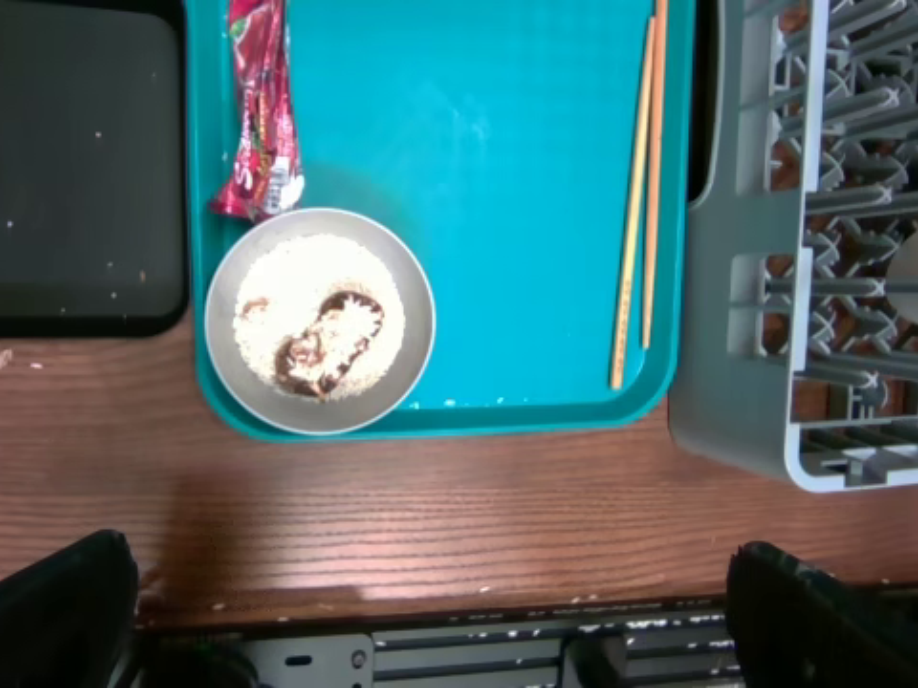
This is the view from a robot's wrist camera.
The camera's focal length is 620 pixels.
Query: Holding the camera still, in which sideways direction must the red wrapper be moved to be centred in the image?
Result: right
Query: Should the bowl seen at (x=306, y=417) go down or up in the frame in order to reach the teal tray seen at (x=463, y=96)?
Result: up
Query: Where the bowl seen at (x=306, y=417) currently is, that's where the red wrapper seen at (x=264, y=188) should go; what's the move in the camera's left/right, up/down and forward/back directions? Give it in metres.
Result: right 0.017 metres, down 0.120 metres, forward 0.023 metres
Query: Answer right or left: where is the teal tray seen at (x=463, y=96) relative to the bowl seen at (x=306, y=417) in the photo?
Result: right
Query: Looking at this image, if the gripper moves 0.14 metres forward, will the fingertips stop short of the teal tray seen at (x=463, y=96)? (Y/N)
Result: Y
